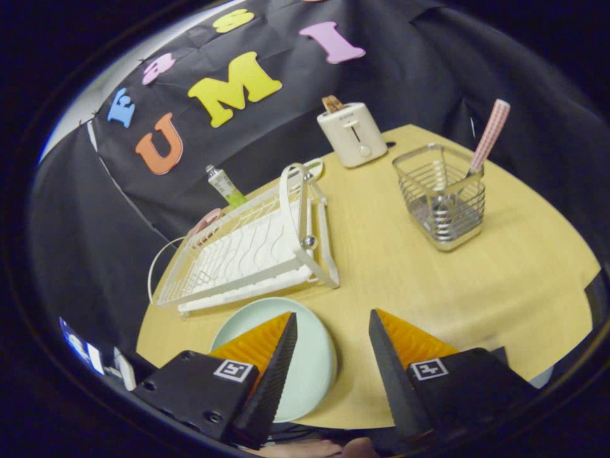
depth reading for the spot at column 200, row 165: 32.4 inches
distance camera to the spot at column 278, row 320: 5.1 inches
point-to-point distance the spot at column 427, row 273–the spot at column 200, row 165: 38.4 inches
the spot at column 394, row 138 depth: 22.9 inches
